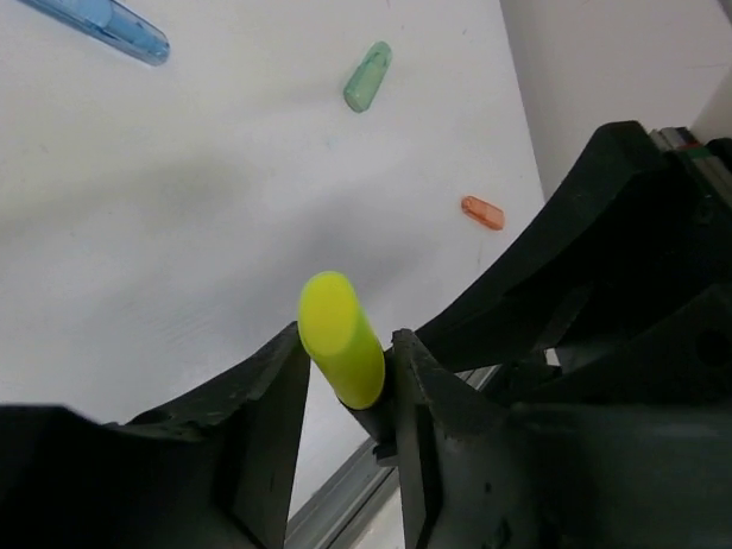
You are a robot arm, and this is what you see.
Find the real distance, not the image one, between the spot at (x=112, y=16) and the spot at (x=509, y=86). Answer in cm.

Roughly 54.4 centimeters

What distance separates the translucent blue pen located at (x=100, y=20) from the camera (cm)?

Roughly 26.6 centimeters

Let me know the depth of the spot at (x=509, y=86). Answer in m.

Roughly 0.667 meters

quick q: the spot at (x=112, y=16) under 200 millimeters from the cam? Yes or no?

No

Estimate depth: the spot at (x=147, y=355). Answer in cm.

Roughly 28.6 centimeters

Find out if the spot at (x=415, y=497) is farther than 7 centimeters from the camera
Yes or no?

Yes

